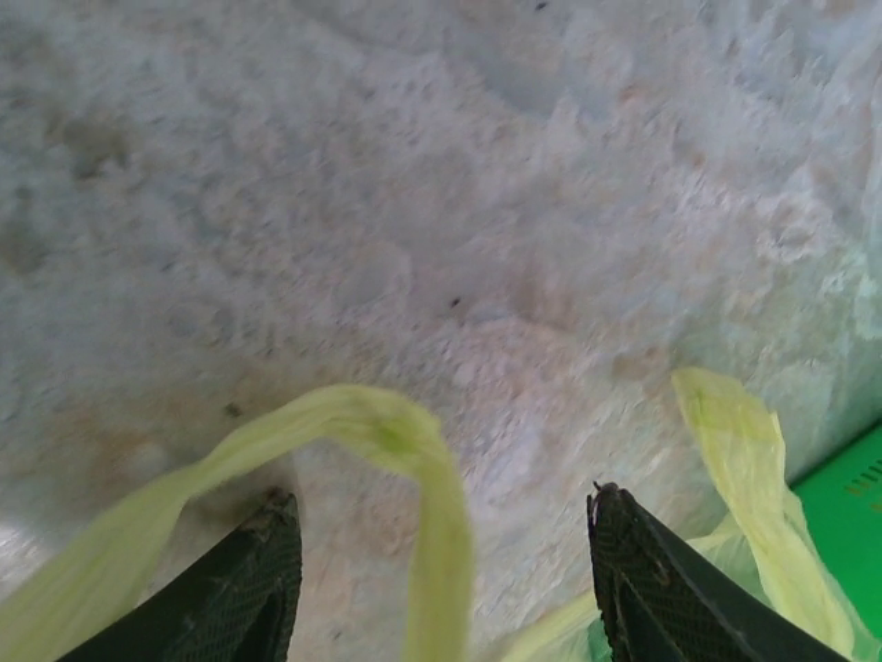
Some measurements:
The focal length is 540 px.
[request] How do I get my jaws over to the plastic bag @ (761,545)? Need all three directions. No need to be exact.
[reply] 103 millimeters right, 67 millimeters down, 53 millimeters forward
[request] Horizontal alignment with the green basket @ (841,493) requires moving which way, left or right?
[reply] right
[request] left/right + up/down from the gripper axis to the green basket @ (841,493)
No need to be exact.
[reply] 185 millimeters right, 107 millimeters down
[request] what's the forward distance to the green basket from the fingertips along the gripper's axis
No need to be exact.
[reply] about 118 millimeters
